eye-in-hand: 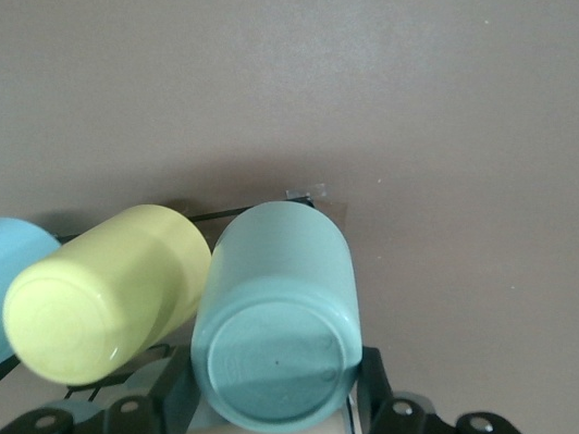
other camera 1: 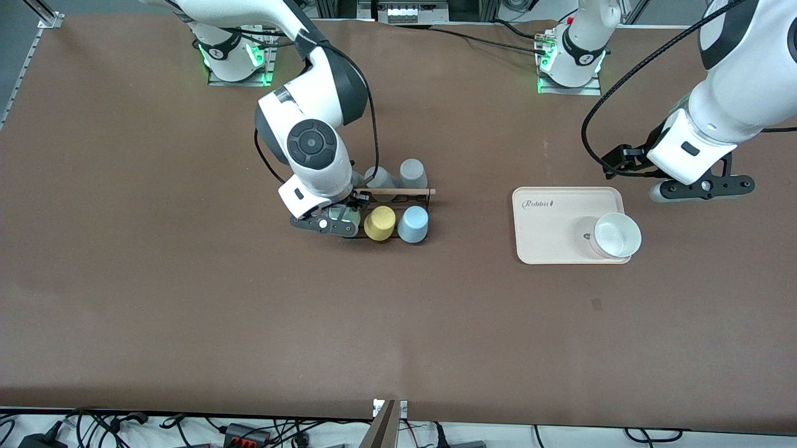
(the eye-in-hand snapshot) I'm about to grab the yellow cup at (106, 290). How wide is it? I'd say 5.8 centimeters.
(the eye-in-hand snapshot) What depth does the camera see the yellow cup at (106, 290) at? About 16.2 centimeters.
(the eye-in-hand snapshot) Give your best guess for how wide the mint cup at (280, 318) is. Just about 5.6 centimeters.
